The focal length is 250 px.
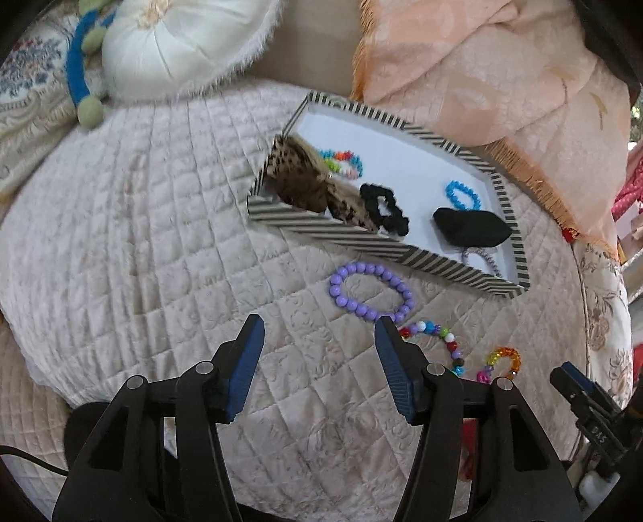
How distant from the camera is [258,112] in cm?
31.5

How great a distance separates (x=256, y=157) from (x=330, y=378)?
24.9 cm

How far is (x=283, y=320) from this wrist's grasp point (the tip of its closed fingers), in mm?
64

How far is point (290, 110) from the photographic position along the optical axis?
1.090ft

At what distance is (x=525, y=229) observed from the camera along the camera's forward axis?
327 mm

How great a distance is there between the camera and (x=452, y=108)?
12.94 inches

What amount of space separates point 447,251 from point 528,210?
318mm

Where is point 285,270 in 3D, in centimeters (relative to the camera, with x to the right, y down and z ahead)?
(-2.7, 0.6, 20.9)

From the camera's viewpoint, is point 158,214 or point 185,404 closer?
point 185,404

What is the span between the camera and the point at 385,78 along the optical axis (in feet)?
1.081

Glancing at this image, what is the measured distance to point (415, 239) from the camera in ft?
0.824

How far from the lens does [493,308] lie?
0.777 ft

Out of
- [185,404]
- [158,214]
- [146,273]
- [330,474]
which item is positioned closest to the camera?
[185,404]

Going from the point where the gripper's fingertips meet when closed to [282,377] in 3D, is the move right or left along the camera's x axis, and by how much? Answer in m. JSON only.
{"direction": "left", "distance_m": 0.026}

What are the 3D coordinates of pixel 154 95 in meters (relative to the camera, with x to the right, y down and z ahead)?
(-0.275, -0.284, 0.278)

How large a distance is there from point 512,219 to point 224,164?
39.2cm

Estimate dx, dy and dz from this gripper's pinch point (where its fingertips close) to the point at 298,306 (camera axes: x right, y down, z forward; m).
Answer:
(-0.016, -0.001, 0.066)

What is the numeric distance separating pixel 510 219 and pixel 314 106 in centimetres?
33.2

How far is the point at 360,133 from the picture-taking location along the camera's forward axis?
1.053 feet

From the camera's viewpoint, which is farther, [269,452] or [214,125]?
[214,125]

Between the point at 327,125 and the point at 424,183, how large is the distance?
0.514 feet

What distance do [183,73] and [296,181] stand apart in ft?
0.993

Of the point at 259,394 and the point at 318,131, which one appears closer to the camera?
the point at 259,394

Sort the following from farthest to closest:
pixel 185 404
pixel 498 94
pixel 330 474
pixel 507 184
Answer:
1. pixel 507 184
2. pixel 498 94
3. pixel 330 474
4. pixel 185 404

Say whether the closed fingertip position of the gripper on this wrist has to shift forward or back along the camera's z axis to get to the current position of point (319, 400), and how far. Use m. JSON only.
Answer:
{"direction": "forward", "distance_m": 0.033}

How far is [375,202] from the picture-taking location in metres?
0.215

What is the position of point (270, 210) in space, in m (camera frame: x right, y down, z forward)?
(-0.040, -0.045, 0.204)
